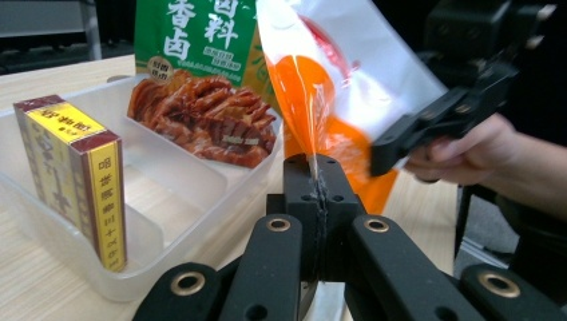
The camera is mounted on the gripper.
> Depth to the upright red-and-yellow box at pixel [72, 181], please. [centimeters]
Somewhere near 16 centimeters.
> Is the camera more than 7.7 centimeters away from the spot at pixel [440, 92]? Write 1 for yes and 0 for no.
1
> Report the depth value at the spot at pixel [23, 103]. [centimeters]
Somewhere near 16 centimeters.
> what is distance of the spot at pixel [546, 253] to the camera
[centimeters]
About 35 centimeters.
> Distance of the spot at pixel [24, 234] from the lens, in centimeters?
The camera is 23 centimeters from the spot at pixel [24, 234].
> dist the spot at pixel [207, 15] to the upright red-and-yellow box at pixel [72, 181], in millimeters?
179 millimeters or so.
